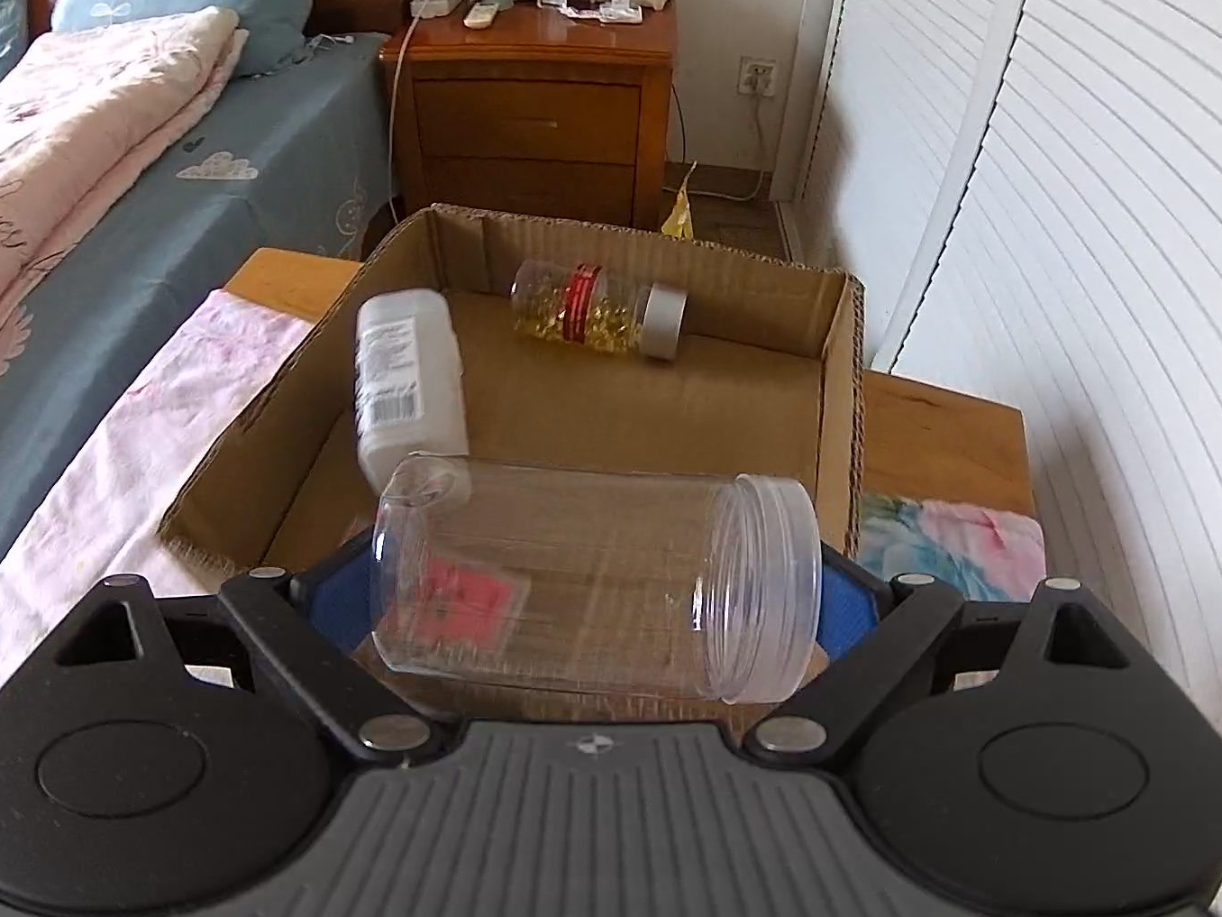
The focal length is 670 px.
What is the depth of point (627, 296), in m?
0.36
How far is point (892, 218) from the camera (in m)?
0.90
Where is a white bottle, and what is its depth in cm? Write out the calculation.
Pixel: (406, 370)
Edge pixels: (356, 395), (462, 386)
Apparent size = sqrt((462 - 356)**2 + (395 - 386)**2) = 106 px
Physical size ~ 4.5 cm
Depth = focal length * physical size / apparent size = 670 * 4.5 / 106 = 28.4 cm
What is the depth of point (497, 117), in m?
1.05
